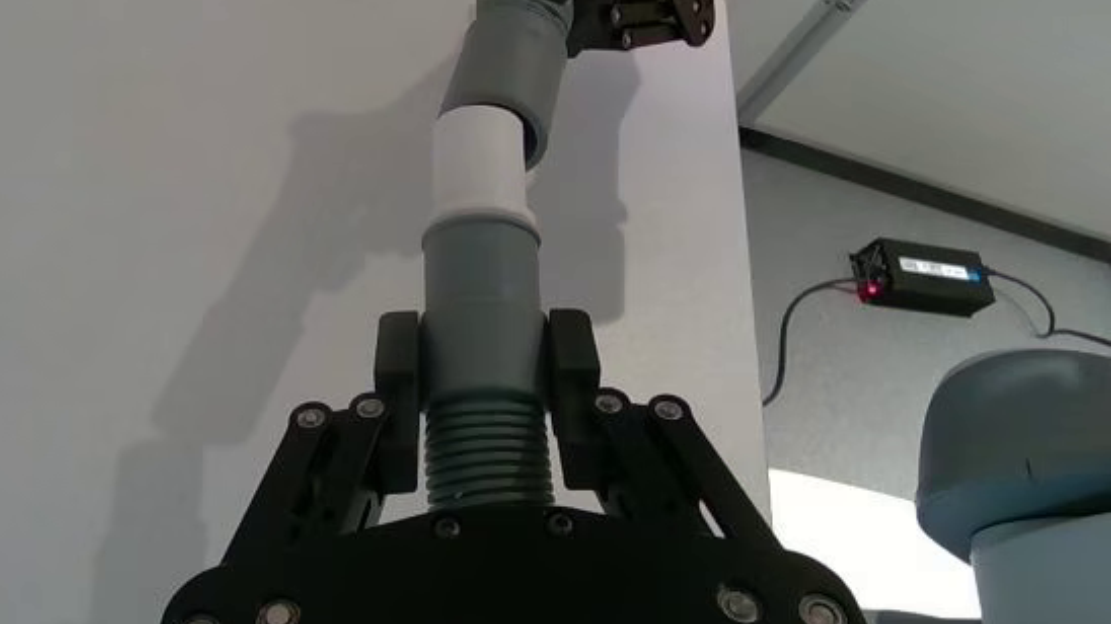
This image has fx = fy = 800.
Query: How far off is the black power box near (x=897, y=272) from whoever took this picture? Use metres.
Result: roughly 1.434 metres
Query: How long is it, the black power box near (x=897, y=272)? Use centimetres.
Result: roughly 26.4 centimetres
